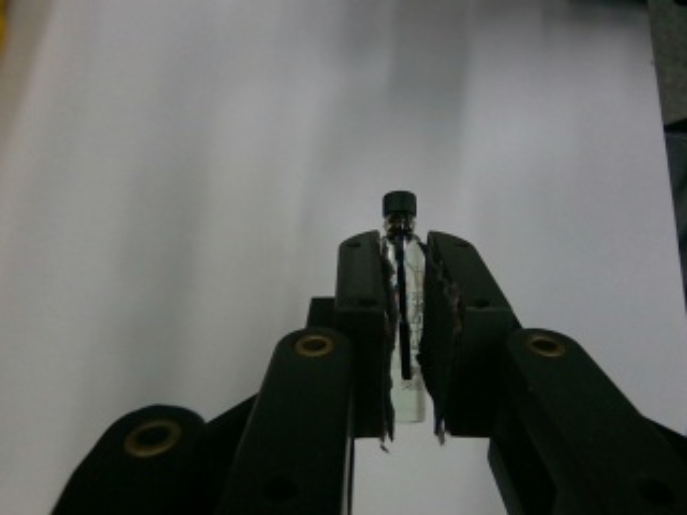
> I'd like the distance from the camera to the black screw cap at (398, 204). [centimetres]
About 9.2 cm
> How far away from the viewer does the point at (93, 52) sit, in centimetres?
About 25.6 cm
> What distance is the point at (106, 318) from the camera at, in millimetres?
About 214 mm
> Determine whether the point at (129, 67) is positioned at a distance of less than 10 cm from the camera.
No
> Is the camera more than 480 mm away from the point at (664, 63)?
Yes
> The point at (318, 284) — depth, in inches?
About 8.5 in
